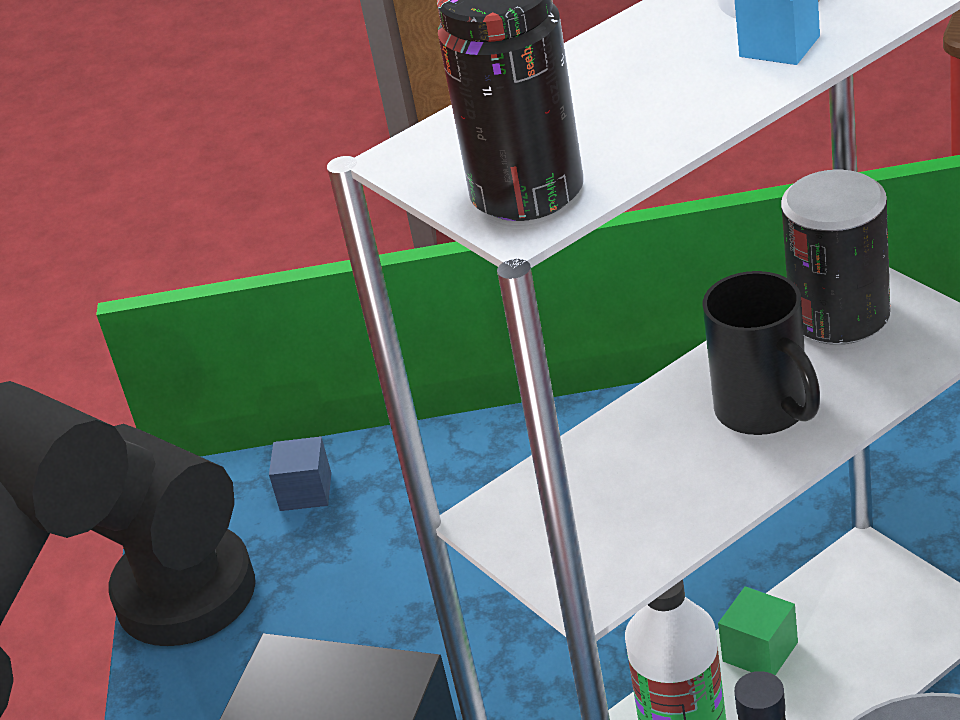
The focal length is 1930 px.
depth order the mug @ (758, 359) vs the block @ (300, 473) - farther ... the block
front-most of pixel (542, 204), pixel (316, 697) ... pixel (542, 204)
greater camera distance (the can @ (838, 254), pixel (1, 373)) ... pixel (1, 373)
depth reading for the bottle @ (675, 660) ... 1.43 m
